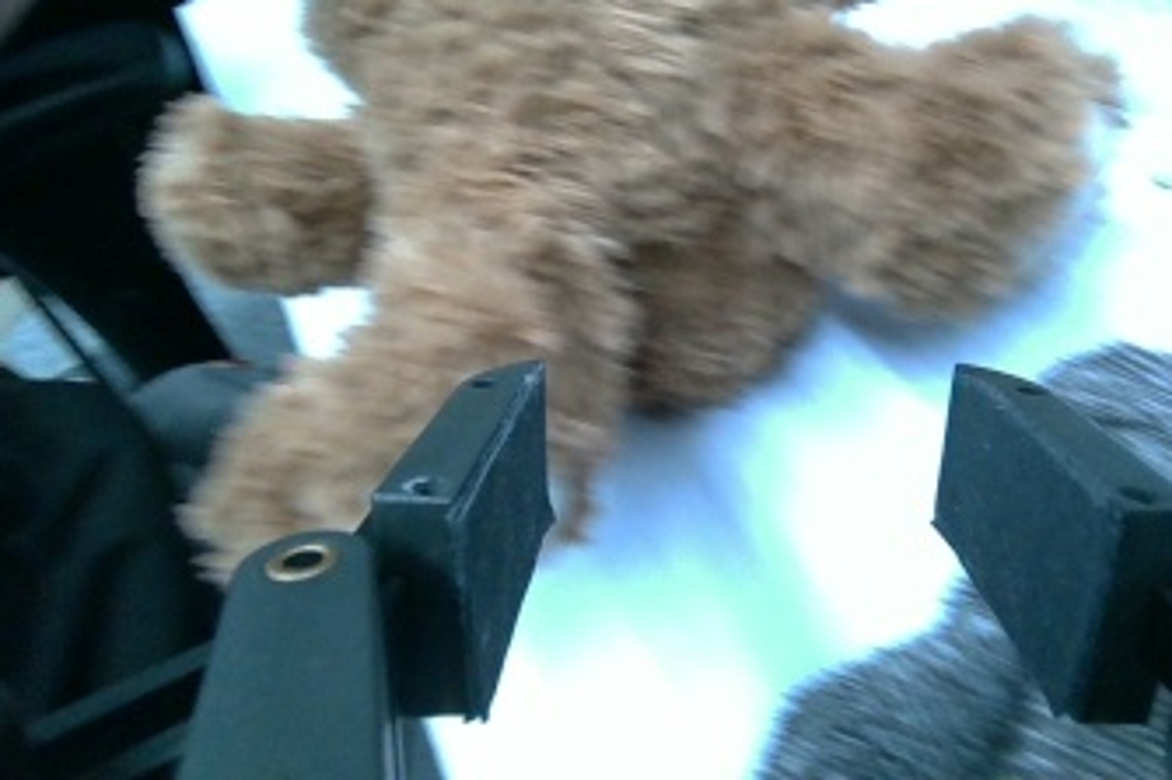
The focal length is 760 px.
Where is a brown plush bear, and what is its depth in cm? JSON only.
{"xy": [638, 152], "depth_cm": 18.1}
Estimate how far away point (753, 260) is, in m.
0.211
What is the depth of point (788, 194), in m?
0.195
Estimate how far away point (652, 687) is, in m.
0.189
